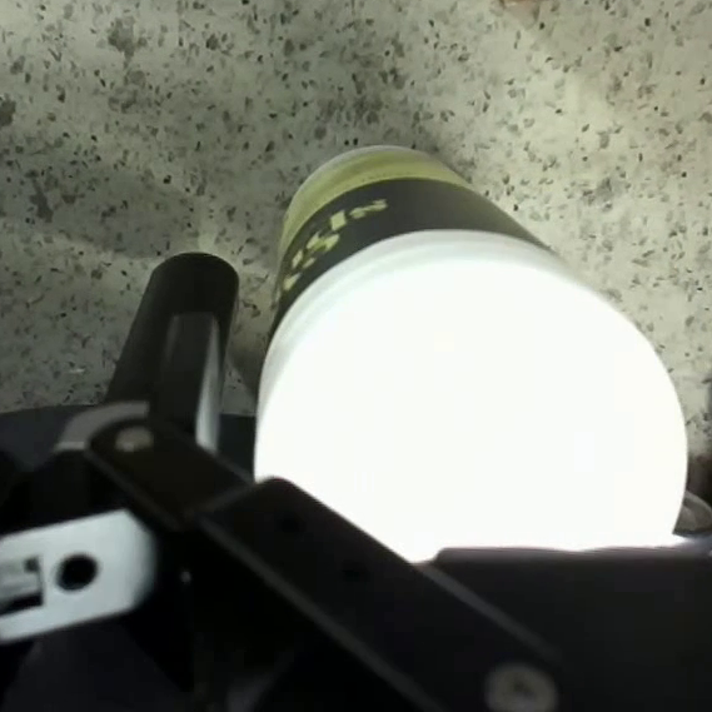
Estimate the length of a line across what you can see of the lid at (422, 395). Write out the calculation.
Actual span: about 8.0 cm
Edges: (260, 406), (670, 380)
Span in pixels = sqrt((670 - 260)^2 + (406 - 380)^2) = 411 px
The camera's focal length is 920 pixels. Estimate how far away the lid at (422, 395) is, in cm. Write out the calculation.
Distance from the camera = focal length * actual span / span in pixels = 920 * 8.0 / 411 = 17.9 cm
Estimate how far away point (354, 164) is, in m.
0.327
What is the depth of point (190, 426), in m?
0.126
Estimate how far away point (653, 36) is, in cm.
36.1
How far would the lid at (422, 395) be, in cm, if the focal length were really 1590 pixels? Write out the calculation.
Distance from the camera = focal length * actual span / span in pixels = 1590 * 8.0 / 411 = 30.9 cm
